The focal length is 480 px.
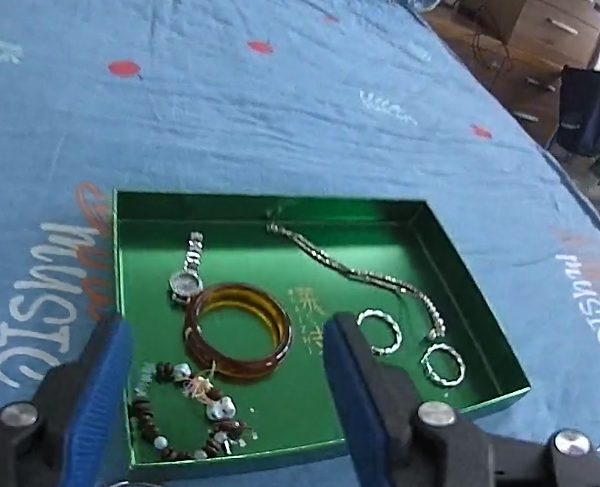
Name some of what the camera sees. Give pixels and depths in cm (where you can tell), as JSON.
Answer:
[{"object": "green tray", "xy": [470, 287], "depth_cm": 41.5}, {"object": "beaded bracelet", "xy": [192, 412]}, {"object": "amber bangle", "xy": [239, 332]}, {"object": "chain necklace", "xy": [361, 275]}, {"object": "watch", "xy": [190, 271], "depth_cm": 35.4}]

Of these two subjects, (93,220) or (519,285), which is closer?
(93,220)

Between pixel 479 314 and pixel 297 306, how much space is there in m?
0.163

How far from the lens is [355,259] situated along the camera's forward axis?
0.431 meters

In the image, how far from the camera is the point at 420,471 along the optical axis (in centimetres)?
7.5

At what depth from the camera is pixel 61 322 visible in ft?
0.978

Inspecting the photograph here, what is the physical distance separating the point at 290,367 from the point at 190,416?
82mm

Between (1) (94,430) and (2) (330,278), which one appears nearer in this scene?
(1) (94,430)

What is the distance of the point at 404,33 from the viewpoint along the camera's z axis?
1077mm

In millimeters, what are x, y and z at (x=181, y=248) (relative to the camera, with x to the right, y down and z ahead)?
(-94, 5, 378)

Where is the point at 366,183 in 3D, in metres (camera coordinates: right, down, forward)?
(0.076, -0.067, 0.539)

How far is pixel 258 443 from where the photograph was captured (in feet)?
0.943

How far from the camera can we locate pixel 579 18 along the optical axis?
1.551m

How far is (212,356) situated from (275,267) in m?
0.111

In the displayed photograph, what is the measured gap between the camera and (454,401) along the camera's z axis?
35.4 centimetres

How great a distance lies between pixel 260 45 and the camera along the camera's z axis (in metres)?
0.738

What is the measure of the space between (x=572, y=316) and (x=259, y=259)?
36.0 centimetres
